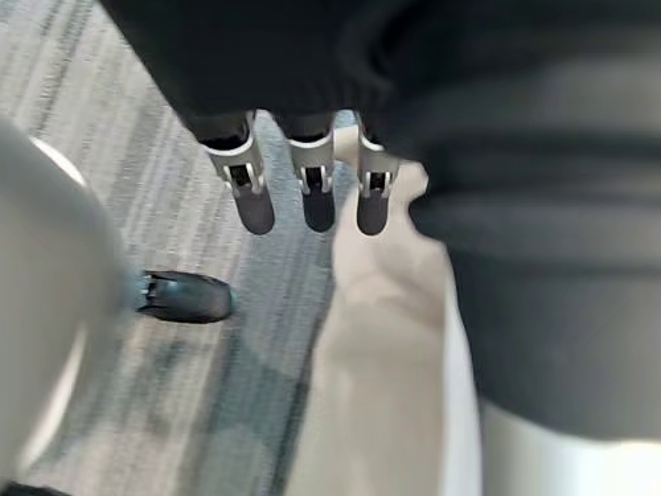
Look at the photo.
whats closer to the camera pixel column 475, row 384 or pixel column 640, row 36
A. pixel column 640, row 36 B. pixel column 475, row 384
A. pixel column 640, row 36
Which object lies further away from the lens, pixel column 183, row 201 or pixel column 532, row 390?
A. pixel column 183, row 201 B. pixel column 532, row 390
A. pixel column 183, row 201
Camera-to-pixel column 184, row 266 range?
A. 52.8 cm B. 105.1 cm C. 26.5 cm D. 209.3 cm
A. 52.8 cm
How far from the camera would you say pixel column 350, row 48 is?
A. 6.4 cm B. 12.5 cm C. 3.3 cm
A. 6.4 cm
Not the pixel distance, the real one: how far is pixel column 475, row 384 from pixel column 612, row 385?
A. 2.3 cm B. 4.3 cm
A. 2.3 cm
